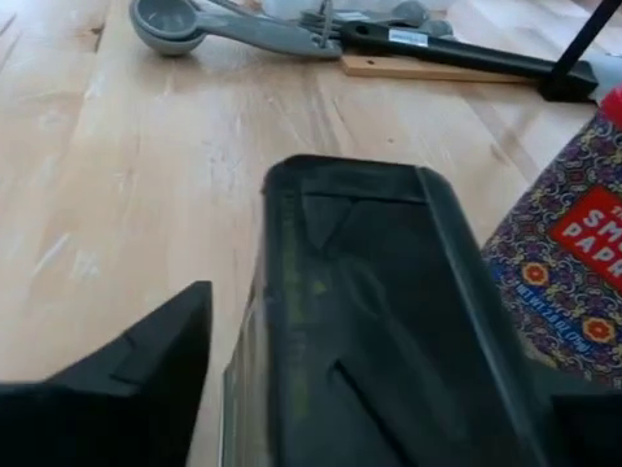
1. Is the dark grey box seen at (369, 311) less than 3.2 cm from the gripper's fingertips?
No.
